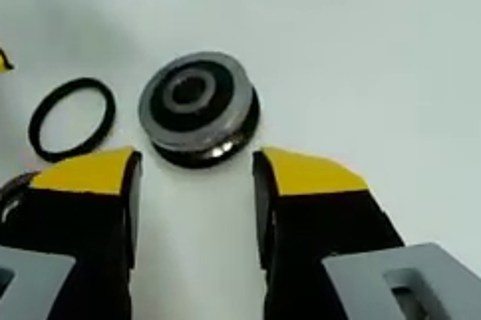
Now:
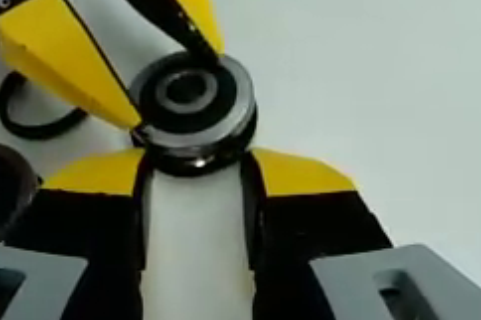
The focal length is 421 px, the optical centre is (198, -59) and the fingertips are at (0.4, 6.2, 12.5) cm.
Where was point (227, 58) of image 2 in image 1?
[222, 55]
